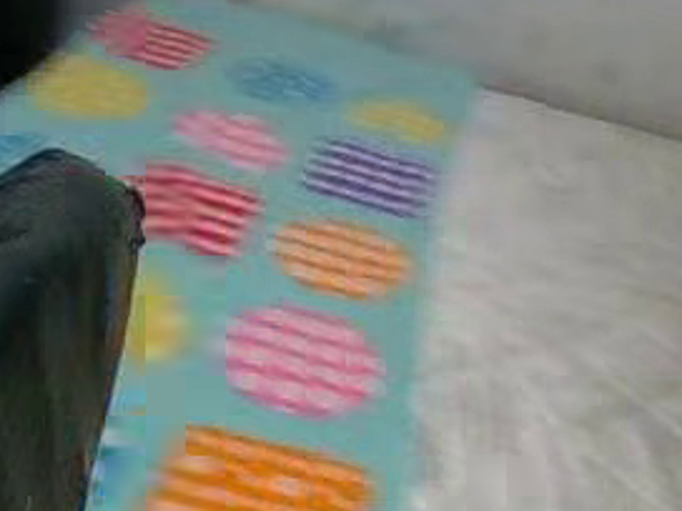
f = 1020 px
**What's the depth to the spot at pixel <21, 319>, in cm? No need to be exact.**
roughly 7 centimetres

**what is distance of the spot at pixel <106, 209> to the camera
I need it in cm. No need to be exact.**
roughly 9 centimetres

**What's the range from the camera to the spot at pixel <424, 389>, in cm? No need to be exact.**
roughly 78 centimetres

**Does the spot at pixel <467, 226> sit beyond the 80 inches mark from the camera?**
no

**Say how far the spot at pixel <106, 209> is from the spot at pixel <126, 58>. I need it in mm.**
roughly 1083 millimetres

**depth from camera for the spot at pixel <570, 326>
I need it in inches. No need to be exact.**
roughly 35 inches

